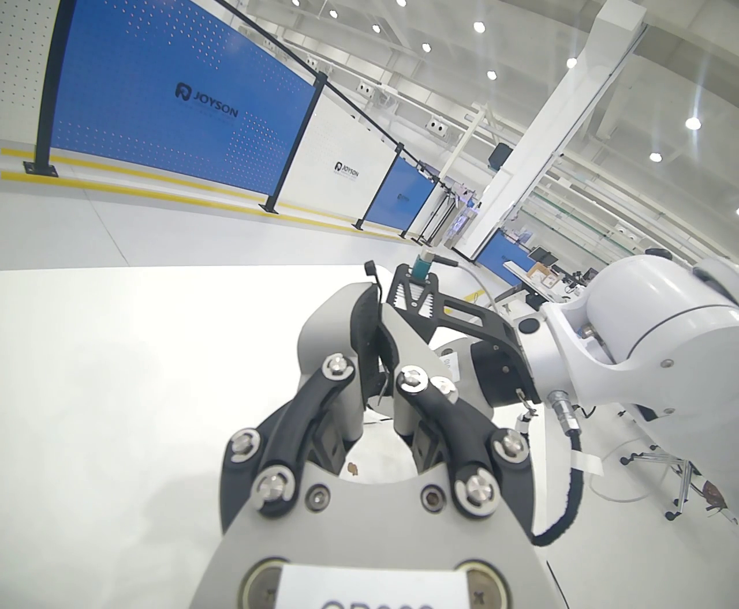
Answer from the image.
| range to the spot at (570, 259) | 17.3 feet |
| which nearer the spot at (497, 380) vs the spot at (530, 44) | The spot at (497, 380) |
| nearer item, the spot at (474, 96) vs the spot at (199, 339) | The spot at (199, 339) |
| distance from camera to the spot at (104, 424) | 0.7 feet |
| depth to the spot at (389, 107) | 17.7 feet |
